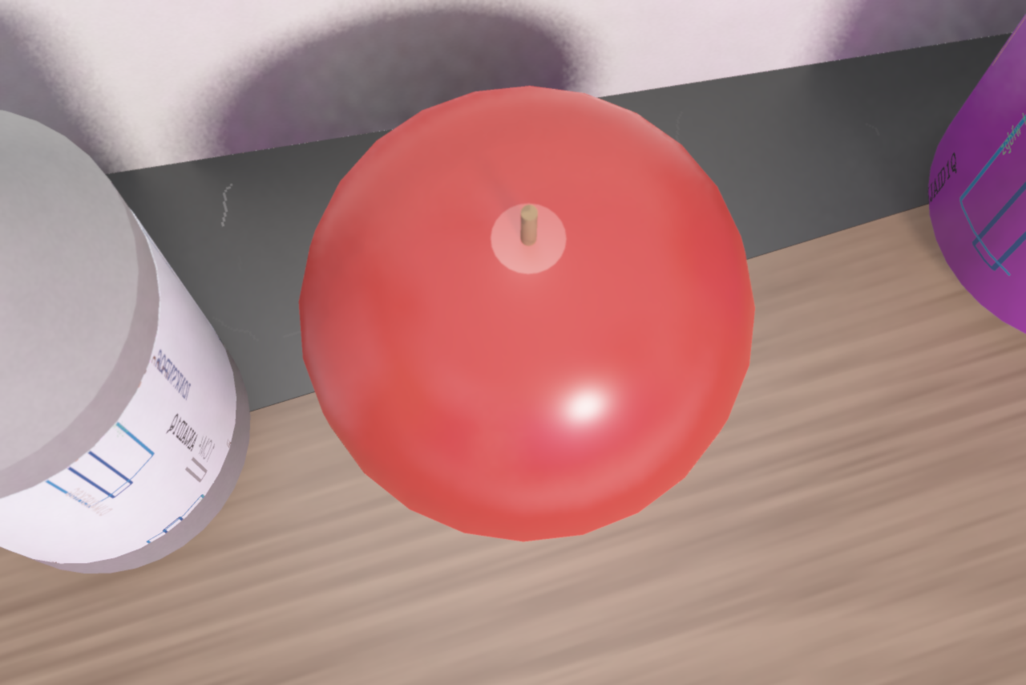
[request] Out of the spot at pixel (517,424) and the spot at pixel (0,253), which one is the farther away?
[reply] the spot at pixel (517,424)
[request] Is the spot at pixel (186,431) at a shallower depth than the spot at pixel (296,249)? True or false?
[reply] true
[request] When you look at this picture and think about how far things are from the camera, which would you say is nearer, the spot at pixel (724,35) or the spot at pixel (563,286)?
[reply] the spot at pixel (563,286)
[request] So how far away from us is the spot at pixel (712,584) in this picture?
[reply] 26.5 centimeters
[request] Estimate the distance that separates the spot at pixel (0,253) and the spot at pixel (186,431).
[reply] 6.2 centimeters
